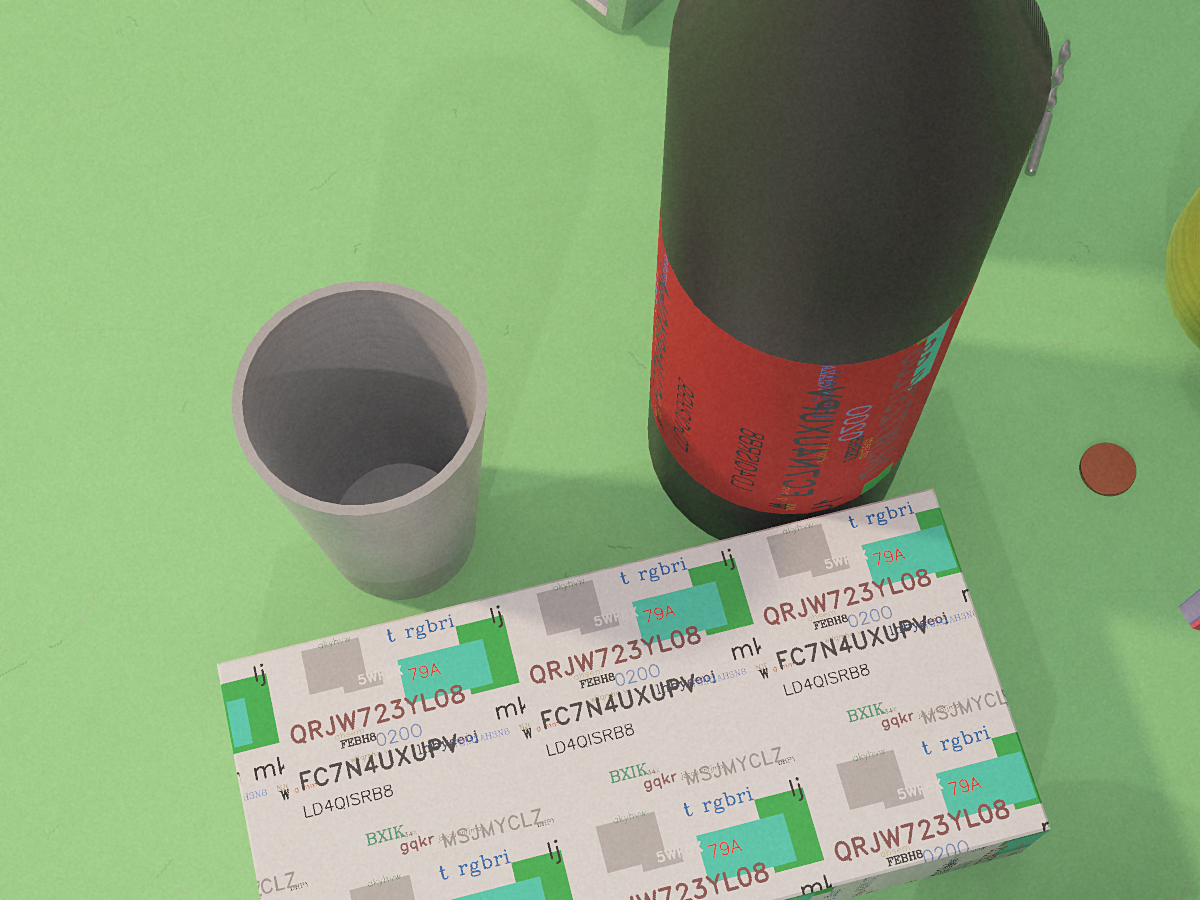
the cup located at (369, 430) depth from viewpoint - 608 mm
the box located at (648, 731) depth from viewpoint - 557 mm
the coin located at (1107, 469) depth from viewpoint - 633 mm
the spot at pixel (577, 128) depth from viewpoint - 686 mm
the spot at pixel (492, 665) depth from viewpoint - 565 mm
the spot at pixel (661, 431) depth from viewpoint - 594 mm
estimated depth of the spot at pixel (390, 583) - 593 mm
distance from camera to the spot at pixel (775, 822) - 547 mm
